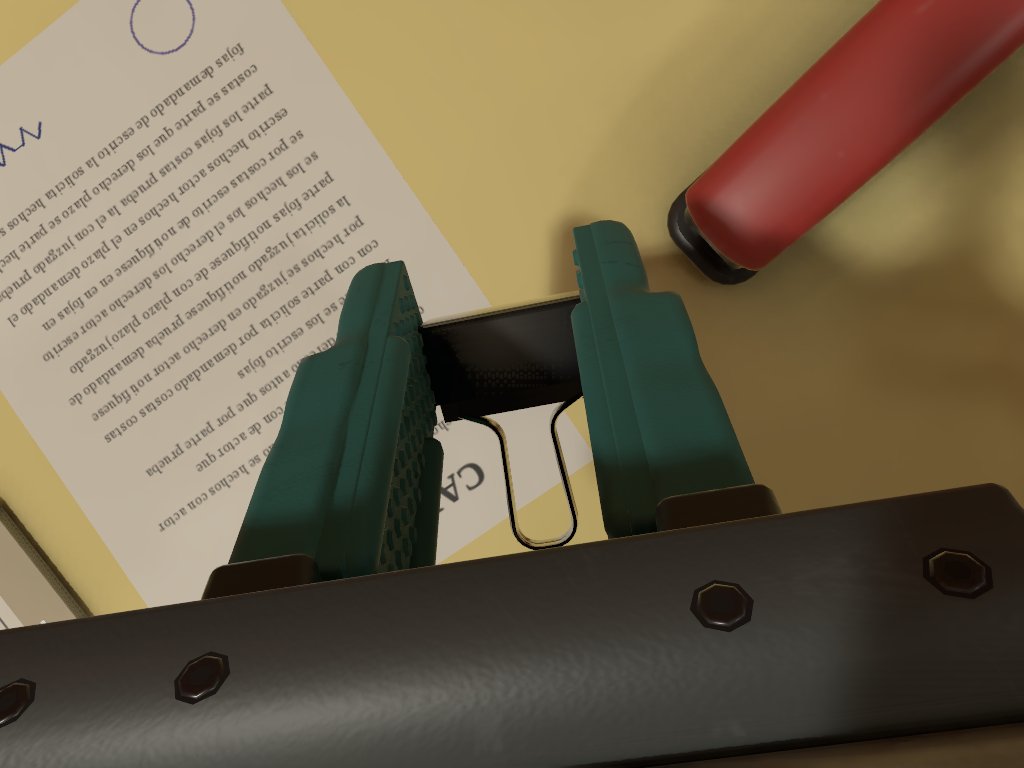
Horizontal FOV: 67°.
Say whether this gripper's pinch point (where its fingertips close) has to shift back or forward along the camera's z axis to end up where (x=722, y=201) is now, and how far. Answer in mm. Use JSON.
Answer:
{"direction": "forward", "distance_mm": 40}

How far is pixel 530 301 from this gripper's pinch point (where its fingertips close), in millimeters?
6

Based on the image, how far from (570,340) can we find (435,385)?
2.7cm

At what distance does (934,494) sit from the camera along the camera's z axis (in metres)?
0.07

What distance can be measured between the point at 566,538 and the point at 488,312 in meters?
0.05

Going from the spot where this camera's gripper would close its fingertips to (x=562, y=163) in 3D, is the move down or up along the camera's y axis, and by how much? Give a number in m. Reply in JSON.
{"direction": "up", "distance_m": 0.051}

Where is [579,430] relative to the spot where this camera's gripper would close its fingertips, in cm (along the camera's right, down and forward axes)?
(2.3, 3.0, 8.3)

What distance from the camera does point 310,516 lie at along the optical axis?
3.61 inches

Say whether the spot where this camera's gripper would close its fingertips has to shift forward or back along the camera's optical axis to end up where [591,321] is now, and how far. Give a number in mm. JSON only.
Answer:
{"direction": "back", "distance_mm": 37}

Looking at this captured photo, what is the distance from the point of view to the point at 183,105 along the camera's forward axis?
0.24m

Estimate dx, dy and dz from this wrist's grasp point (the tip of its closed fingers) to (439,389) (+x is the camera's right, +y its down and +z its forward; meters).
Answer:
(-0.012, 0.017, -0.004)

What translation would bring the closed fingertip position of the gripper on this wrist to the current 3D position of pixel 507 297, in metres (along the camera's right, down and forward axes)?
(0.001, -0.011, 0.083)

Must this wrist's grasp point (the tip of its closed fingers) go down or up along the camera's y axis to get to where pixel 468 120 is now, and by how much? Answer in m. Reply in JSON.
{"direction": "up", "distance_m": 0.064}

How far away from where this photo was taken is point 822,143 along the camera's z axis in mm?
184

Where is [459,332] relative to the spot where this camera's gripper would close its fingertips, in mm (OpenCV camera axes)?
(-8, 6, -6)

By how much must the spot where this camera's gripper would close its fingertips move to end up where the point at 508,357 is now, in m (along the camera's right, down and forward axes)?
(0.001, 0.011, -0.006)

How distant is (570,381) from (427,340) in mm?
28

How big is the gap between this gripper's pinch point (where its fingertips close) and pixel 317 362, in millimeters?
45

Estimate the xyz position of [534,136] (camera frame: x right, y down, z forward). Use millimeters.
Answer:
(7, -75, 232)

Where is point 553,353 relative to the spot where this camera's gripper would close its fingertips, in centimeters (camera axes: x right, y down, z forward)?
(1.0, 1.0, -0.6)
